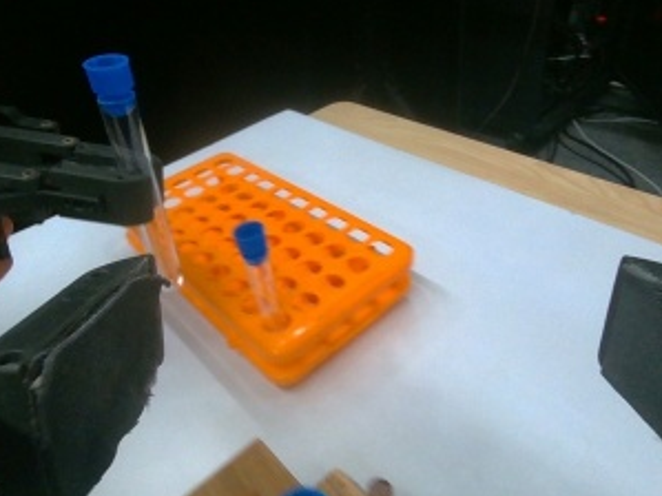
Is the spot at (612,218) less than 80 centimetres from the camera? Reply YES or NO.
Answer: YES
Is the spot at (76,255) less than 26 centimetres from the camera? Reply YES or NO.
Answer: NO
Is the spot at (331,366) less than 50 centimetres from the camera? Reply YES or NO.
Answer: YES
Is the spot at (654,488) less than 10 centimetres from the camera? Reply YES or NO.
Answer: NO
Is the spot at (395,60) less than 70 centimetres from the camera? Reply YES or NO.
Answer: NO
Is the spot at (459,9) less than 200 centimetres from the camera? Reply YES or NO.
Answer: YES
